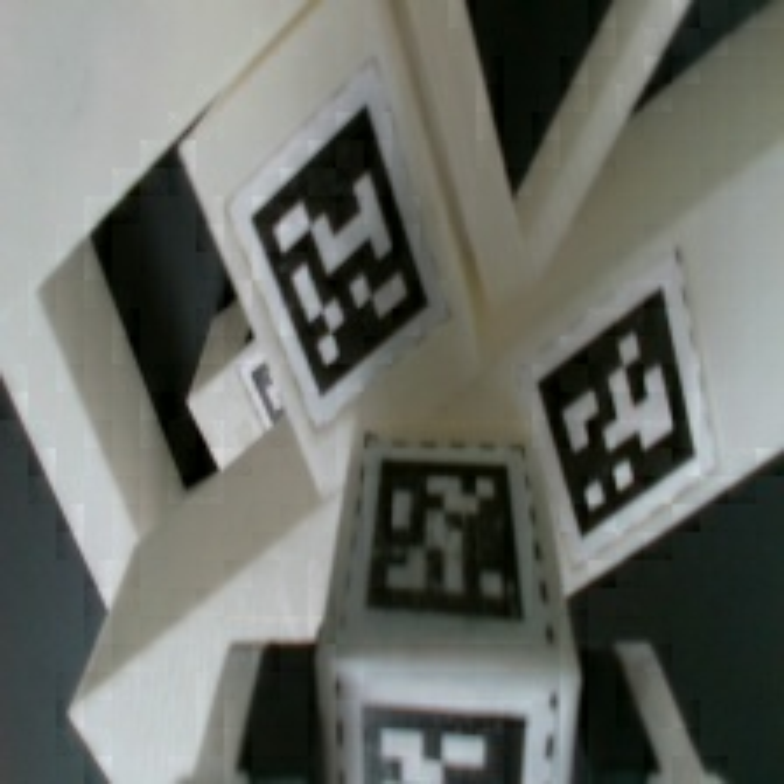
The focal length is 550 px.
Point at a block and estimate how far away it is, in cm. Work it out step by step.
Pixel: (446, 656)
Edge pixels: (330, 610), (565, 610)
Size in the image = 565 − 330 = 235 px
Physical size ≈ 2.8 cm
Depth = focal length × physical size / size in the image = 550 × 2.8 / 235 = 6.6 cm
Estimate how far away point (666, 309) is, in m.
0.089
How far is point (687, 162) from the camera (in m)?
0.092
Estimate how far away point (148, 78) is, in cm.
8.0
